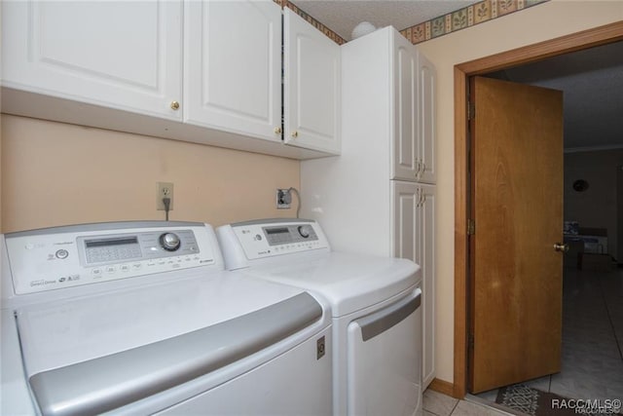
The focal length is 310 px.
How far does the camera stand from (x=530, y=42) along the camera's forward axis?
67.9 inches

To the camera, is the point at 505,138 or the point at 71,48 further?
the point at 505,138

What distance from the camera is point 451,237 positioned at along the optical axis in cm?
198

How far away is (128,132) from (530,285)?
2.47 meters

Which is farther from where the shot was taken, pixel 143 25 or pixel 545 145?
pixel 545 145

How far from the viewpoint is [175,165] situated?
1.36 metres

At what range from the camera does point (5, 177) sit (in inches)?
37.5

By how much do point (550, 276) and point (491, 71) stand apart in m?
1.42

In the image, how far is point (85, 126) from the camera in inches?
43.9

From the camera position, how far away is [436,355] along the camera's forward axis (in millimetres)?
2012

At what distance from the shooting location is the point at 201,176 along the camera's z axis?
1.45m

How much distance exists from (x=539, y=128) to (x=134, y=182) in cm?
245

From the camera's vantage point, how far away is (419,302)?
1226 millimetres

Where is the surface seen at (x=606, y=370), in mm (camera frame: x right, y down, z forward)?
(2056, 1132, 2162)

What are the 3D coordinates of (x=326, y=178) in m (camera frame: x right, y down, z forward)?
(0.09, -0.17, 1.79)

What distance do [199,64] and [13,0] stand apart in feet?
1.55

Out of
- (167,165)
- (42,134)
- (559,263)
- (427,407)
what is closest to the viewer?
(42,134)

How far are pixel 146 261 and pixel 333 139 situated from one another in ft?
3.53

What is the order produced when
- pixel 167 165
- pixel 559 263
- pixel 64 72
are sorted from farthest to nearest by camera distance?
1. pixel 559 263
2. pixel 167 165
3. pixel 64 72

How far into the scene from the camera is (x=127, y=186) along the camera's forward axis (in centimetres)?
122

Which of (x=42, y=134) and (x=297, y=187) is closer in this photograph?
(x=42, y=134)

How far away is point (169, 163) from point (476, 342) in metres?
2.06

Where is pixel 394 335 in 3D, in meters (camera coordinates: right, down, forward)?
(0.28, 0.43, 1.05)
